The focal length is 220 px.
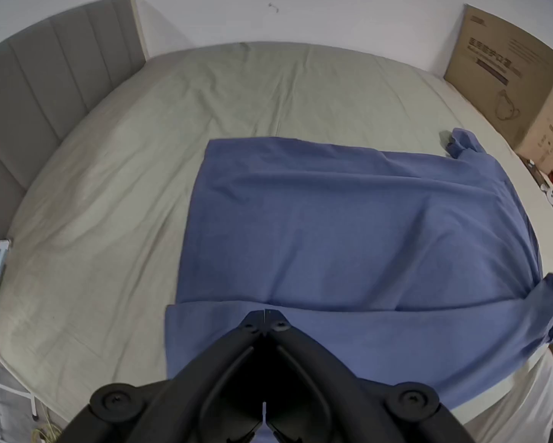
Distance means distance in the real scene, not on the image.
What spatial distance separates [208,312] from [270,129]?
0.922ft

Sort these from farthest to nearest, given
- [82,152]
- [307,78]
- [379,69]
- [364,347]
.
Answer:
[379,69], [307,78], [82,152], [364,347]

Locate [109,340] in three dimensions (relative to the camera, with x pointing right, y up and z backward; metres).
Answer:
(-0.165, -0.120, -0.151)

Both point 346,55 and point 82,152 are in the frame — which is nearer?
point 82,152

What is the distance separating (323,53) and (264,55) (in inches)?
9.22

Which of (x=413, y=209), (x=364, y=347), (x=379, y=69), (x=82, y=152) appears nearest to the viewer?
(x=364, y=347)

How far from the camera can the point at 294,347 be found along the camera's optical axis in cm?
7.2

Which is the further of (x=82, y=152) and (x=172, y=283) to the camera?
(x=82, y=152)

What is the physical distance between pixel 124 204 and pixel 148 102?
1.055ft

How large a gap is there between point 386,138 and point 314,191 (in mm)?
209

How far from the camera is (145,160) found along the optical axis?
28.8cm

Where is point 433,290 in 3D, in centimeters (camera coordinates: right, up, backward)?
(16.9, -7.3, -18.6)

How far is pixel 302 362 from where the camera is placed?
6.5 centimetres

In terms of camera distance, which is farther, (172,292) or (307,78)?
(307,78)

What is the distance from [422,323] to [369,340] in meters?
0.058

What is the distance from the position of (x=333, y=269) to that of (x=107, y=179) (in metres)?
0.345

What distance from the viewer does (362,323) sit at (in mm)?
172

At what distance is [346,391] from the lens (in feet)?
0.160

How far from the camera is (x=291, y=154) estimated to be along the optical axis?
287 mm

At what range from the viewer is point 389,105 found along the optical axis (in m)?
0.420

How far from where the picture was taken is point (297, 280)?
0.642 feet

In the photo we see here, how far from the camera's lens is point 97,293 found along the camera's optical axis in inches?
6.92

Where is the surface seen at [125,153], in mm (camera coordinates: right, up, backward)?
(-256, 117, -299)
